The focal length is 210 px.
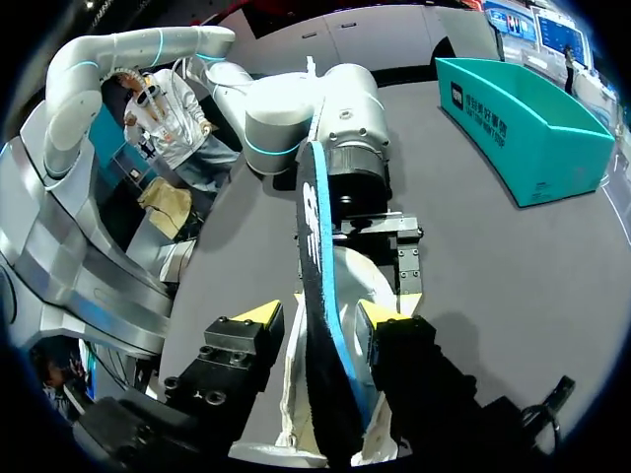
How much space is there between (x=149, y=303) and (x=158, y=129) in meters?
1.178

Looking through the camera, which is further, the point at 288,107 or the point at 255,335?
the point at 288,107

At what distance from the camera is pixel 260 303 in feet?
0.882

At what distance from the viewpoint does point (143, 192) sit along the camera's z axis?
4.956 feet

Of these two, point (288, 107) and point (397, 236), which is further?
point (288, 107)

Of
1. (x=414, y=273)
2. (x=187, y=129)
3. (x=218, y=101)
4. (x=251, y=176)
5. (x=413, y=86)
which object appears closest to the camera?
(x=414, y=273)

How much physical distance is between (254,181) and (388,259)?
35.7 centimetres

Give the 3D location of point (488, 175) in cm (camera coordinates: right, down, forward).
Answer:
(27.7, -8.5, 25.4)

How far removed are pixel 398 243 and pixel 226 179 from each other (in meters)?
0.511

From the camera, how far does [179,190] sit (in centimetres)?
157.0

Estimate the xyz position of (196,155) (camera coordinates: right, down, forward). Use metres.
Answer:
(-0.865, -0.507, 1.226)

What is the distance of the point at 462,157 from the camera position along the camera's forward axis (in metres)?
0.296

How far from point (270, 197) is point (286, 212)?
0.225 feet

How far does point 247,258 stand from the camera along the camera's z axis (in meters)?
0.328

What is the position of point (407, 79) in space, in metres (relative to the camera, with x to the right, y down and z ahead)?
(0.989, -1.669, 1.773)

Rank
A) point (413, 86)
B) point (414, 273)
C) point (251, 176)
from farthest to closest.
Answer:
1. point (413, 86)
2. point (251, 176)
3. point (414, 273)

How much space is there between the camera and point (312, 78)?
0.252m

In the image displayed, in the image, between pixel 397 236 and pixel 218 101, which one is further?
pixel 218 101

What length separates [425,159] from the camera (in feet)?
1.067

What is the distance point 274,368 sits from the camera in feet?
0.675

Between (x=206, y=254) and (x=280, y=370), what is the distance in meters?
0.273

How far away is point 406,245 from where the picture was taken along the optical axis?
7.43 inches

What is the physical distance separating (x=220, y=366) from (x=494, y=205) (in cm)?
34.4
